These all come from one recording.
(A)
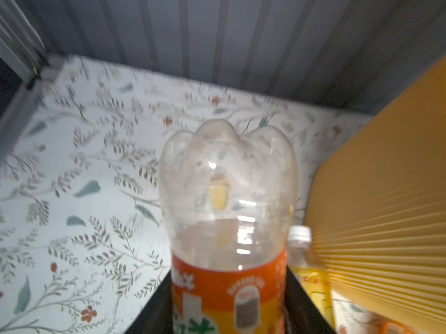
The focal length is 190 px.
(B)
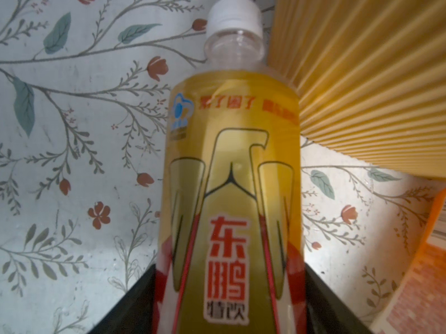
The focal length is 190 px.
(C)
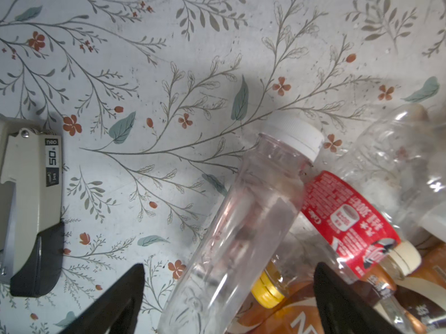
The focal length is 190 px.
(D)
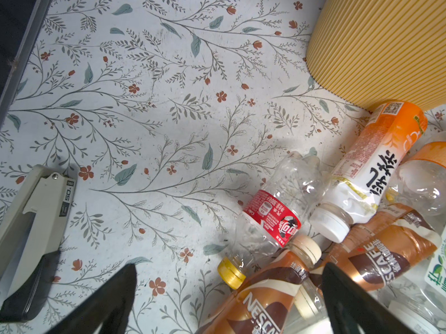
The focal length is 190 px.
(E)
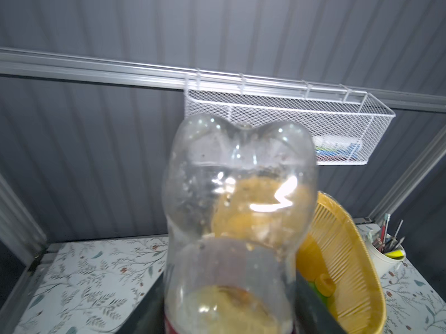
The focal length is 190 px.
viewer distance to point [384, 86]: 443 mm
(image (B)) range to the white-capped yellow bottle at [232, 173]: 62 mm
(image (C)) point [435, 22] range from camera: 139 mm
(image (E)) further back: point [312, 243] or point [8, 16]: point [312, 243]
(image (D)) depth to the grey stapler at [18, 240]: 212 mm
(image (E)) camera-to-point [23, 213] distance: 493 mm
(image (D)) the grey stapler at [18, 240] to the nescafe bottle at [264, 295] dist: 271 mm
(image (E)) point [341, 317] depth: 288 mm
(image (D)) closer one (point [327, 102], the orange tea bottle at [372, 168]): the orange tea bottle at [372, 168]
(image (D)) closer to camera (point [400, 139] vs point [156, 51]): point [400, 139]
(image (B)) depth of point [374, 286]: 126 mm
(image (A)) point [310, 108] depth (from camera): 371 mm
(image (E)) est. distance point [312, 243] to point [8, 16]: 652 mm
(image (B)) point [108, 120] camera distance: 136 mm
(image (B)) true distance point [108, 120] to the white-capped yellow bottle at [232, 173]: 116 mm
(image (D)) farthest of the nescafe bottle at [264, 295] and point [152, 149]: point [152, 149]
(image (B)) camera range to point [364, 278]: 126 mm
